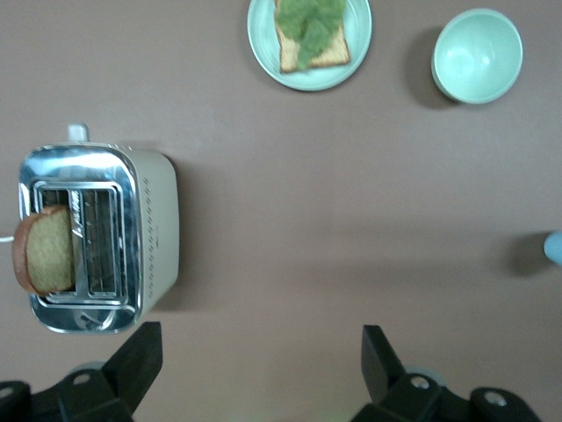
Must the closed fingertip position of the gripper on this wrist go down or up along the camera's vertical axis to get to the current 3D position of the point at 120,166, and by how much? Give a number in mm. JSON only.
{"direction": "up", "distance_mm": 122}

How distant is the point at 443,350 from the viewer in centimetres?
63.7

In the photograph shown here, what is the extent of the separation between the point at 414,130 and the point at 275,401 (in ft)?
1.852

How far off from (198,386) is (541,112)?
0.793 meters

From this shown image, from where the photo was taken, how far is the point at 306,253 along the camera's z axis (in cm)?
61.4

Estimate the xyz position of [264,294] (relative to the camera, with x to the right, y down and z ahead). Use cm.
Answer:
(-3.5, 14.7, 62.5)

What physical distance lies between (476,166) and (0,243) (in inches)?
33.86

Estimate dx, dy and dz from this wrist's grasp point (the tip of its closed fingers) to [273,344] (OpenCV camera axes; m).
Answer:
(-0.009, 0.181, 0.474)

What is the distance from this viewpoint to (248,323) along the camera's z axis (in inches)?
24.92

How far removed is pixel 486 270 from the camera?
61.6 centimetres

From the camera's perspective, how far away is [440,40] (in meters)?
0.527

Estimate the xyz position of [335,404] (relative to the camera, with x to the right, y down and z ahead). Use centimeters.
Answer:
(9.9, 36.7, 65.4)

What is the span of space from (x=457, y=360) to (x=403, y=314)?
14.2 centimetres

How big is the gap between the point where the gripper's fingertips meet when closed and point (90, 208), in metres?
0.370

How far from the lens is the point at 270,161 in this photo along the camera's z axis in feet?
1.944

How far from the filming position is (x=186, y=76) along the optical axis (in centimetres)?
57.4

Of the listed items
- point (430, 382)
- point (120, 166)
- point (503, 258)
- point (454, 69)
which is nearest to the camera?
point (430, 382)

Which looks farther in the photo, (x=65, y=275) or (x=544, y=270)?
(x=544, y=270)

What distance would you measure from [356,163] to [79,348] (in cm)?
61.7

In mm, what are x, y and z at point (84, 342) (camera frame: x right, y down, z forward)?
(-375, 240, 635)

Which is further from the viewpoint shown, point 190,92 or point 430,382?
point 190,92

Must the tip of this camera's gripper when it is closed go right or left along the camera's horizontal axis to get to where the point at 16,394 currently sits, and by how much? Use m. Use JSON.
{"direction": "left", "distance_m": 0.068}

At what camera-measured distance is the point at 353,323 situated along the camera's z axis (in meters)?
0.631

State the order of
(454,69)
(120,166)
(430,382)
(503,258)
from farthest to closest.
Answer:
1. (503,258)
2. (454,69)
3. (120,166)
4. (430,382)

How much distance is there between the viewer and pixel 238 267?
0.619m

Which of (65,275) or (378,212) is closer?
(65,275)

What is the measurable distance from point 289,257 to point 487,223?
0.360 metres
